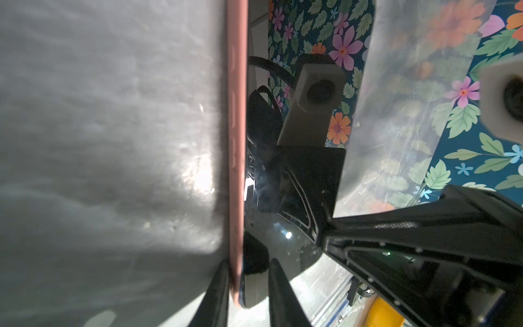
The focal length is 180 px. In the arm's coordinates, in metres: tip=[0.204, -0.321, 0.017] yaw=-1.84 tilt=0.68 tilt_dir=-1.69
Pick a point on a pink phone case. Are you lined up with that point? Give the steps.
Pink phone case: pixel (237, 118)
Going straight down, the gripper lands at: (248, 269)
Offset right in the picture ≈ -0.004 m
Offset up in the picture ≈ 0.072 m
Picture right, in the arm's axes = (cos(yaw), sin(yaw)) = (cos(-1.84), sin(-1.84)) = (-0.266, -0.964)
Picture up, in the arm's axes = (-sin(yaw), cos(yaw)) = (0.964, -0.266)
Move = offset right · picture right + offset up · picture up = -0.004 · (-0.266, -0.964) + 0.072 · (0.964, -0.266) = (0.070, -0.015) m
Goal = tip + move = (0.204, -0.321) + (0.070, -0.015) = (0.274, -0.336) m
Distance to move = √(0.070² + (-0.015)²) = 0.072 m
Lined up (within 0.02 m)? 0.072 ≥ 0.02, so no
